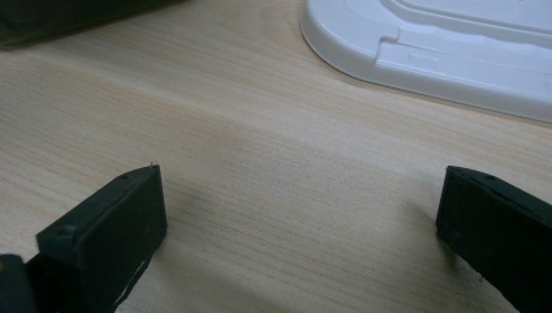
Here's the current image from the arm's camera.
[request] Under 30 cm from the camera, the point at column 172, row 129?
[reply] Yes
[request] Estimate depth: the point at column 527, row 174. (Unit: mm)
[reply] 107 mm
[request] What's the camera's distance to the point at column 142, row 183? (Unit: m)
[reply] 0.070 m
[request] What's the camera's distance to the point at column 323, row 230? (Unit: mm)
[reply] 97 mm
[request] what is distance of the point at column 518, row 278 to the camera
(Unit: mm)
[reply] 63 mm
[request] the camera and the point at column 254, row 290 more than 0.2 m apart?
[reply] No
